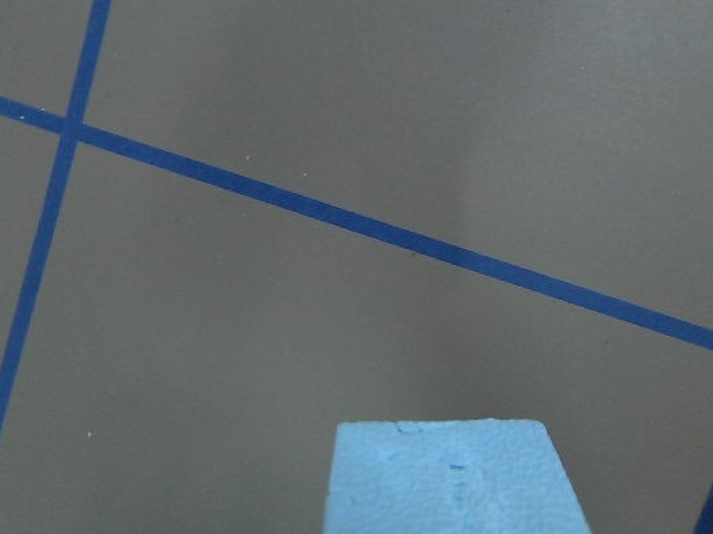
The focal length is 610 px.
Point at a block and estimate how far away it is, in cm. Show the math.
Location: (429, 490)
Endpoints: (329, 490), (572, 490)
Apparent span = 572 - 329 = 243 px
True span ~ 4.7 cm
Distance from the camera = focal length * true span / apparent span = 610 * 4.7 / 243 = 11.8 cm
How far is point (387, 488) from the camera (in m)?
0.120
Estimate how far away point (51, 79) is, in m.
0.336
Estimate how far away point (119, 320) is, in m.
0.345
